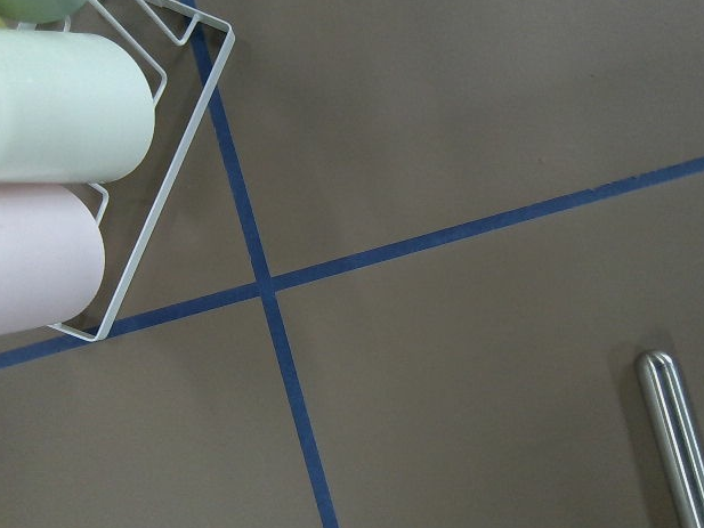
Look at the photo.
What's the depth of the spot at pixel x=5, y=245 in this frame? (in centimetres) 21.8 cm
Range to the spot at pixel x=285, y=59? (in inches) 14.3 in
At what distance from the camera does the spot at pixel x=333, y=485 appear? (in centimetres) 35.0 cm
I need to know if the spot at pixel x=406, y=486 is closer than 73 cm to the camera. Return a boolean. True
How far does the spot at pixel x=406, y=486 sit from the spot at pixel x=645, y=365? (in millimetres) 178 mm
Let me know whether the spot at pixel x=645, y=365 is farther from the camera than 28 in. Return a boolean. False
